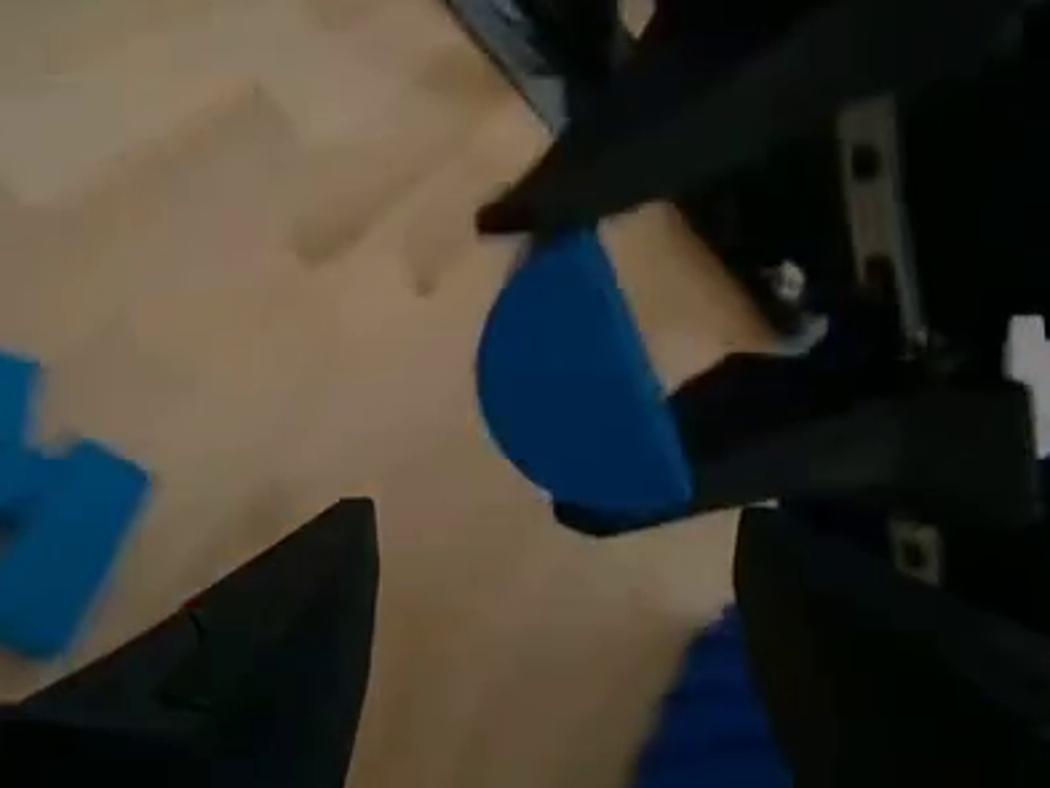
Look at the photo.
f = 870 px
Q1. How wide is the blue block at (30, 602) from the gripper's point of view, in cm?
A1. 2.8 cm

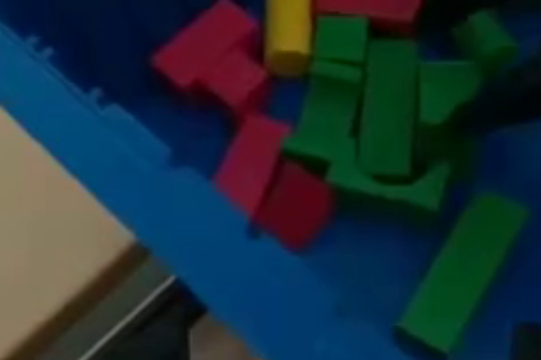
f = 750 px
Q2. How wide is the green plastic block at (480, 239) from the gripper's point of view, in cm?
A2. 2.9 cm

